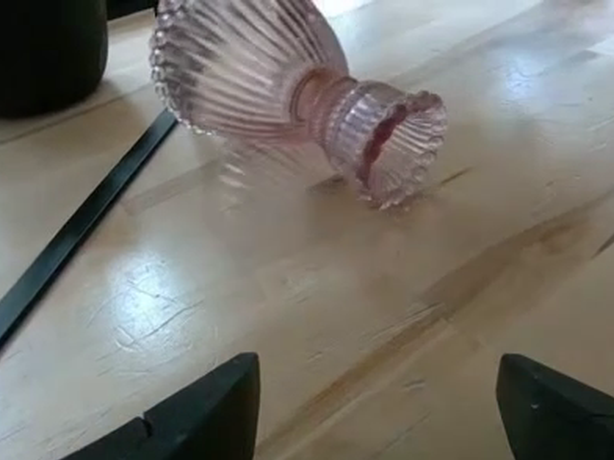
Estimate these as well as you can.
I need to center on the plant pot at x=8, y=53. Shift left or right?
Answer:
left
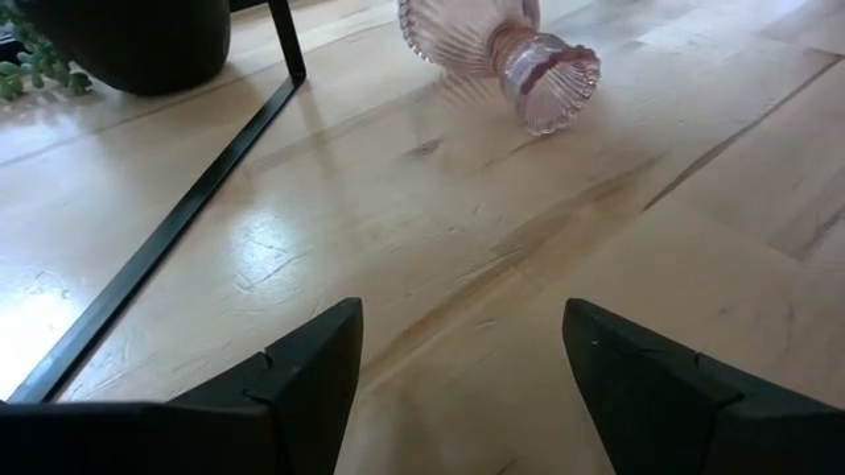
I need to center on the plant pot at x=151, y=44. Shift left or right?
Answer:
left
